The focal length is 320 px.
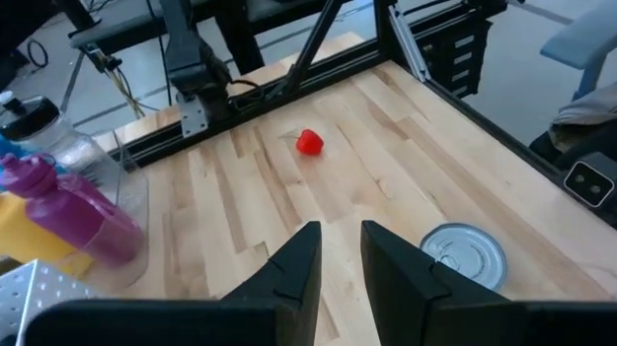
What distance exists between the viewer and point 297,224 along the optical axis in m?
0.444

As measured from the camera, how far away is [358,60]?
0.657m

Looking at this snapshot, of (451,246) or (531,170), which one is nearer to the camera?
(451,246)

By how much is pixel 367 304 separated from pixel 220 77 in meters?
0.447

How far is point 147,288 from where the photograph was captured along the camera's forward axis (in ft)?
1.416

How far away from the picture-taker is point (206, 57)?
532 mm

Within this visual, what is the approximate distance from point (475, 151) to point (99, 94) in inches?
134.75

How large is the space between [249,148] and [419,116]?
0.298 metres

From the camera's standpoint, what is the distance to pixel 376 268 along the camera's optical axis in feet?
0.283

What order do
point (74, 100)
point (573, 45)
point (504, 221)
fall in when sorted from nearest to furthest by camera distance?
point (504, 221) < point (573, 45) < point (74, 100)

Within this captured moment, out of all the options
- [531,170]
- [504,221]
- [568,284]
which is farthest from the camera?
[531,170]

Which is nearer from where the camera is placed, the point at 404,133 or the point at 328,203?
the point at 328,203

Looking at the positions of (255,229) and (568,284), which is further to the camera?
(255,229)

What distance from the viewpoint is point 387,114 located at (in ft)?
1.799

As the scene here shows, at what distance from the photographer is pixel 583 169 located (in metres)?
0.344

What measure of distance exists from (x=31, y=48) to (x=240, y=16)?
485.0 centimetres

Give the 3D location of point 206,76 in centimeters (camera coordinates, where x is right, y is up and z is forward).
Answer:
(-16.8, 16.0, 53.1)

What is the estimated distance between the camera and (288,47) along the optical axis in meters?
2.612

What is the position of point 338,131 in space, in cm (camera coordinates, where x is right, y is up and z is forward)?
(5.1, 7.1, 55.1)

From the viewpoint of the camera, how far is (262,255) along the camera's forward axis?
0.424 meters

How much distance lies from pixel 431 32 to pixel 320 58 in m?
0.238

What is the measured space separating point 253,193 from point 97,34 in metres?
0.652

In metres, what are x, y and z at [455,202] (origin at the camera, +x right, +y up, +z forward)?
(0.189, -0.038, 0.407)
